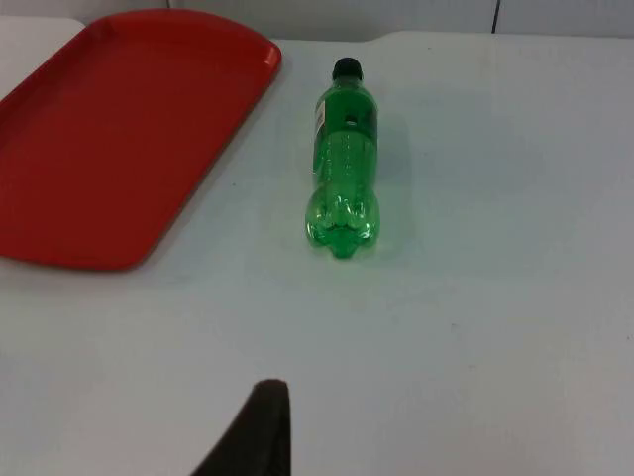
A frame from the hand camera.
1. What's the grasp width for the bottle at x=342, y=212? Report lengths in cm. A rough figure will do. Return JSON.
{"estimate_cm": 6}
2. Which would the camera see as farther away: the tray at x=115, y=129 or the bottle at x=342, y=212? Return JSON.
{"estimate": "tray"}
